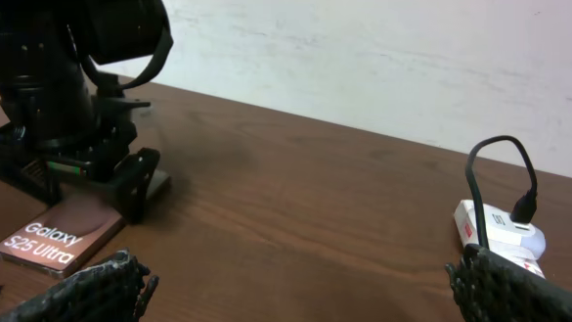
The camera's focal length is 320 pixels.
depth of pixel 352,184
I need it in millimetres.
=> 426 mm from the camera.
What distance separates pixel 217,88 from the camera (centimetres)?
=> Maybe 64.0 cm.
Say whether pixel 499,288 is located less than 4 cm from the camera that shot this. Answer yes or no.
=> no
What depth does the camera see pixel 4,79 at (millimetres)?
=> I'd say 218 mm.
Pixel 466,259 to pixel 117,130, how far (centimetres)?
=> I'd say 28.0 cm.
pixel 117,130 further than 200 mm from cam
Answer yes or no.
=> yes
